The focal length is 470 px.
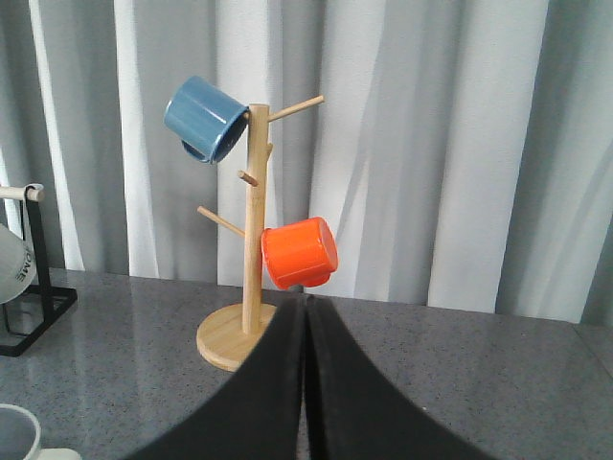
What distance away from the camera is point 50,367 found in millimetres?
526

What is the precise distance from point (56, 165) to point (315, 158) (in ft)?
1.207

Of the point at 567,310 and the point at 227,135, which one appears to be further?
the point at 567,310

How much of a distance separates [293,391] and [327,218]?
58.7 cm

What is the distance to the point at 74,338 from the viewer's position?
57.7 centimetres

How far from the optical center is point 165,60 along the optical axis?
0.628 metres

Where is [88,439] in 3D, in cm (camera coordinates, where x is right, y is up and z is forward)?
(-19.8, -20.3, 43.9)

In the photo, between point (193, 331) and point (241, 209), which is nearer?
point (193, 331)

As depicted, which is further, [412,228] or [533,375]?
[412,228]

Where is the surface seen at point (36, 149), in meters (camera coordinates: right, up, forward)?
(-0.395, 0.104, 0.706)

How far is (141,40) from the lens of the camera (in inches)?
23.82

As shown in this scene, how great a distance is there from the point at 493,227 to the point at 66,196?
60.0cm

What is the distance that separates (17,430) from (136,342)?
23.4 cm

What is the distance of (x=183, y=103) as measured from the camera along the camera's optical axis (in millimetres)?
491

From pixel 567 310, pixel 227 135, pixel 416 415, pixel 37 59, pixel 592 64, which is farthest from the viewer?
pixel 567 310

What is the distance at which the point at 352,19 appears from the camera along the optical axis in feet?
1.851

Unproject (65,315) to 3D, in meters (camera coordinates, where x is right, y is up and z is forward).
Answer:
(-0.310, -0.126, 0.620)

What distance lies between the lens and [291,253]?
518 mm

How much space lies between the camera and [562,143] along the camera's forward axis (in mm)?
595

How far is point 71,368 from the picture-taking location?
0.527m

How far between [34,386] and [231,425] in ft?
1.748

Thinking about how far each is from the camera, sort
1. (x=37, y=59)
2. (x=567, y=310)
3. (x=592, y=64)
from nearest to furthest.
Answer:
(x=592, y=64), (x=37, y=59), (x=567, y=310)

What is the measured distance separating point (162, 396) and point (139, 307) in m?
0.182
